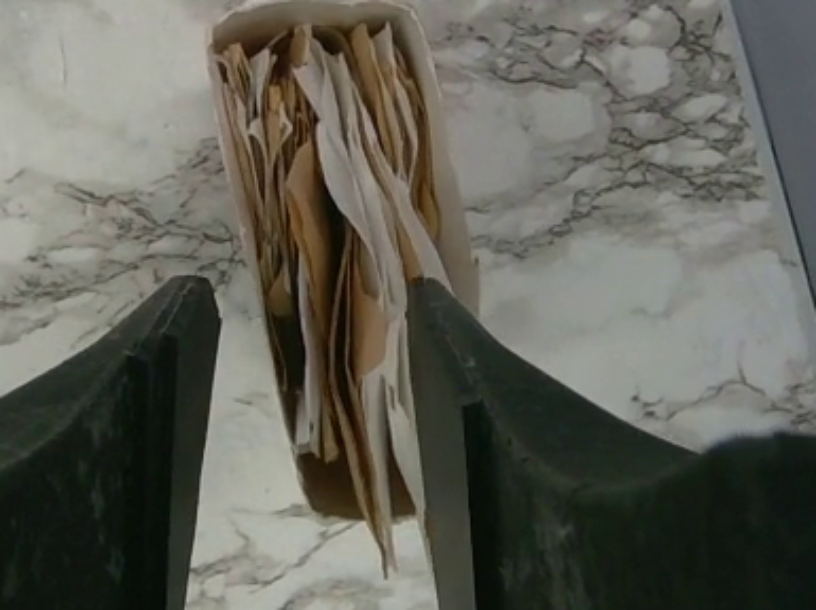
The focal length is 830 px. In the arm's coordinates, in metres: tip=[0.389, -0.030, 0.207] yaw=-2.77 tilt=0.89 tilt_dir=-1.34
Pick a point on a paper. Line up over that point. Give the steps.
Paper: at (329, 138)
Going straight down, the gripper lands at: (279, 270)
Offset right in the picture ~ 0.014 m
Offset up in the picture ~ 0.032 m
Picture right, in the arm's axes = (cos(yaw), sin(yaw)) = (cos(-2.77), sin(-2.77)) = (-0.932, -0.363)
Picture up, in the arm's axes = (-sin(yaw), cos(yaw)) = (0.363, -0.932)
Move = offset right * picture right + offset up * picture up = 0.014 * (-0.932, -0.363) + 0.032 * (0.363, -0.932) = (-0.001, -0.035) m
Goal = tip + move = (0.389, -0.030) + (-0.001, -0.035) = (0.388, -0.065) m
Length of the move = sqrt((-0.001)**2 + (-0.035)**2) = 0.035 m
Lined up already (within 0.02 m)? 0.035 >= 0.02, so no
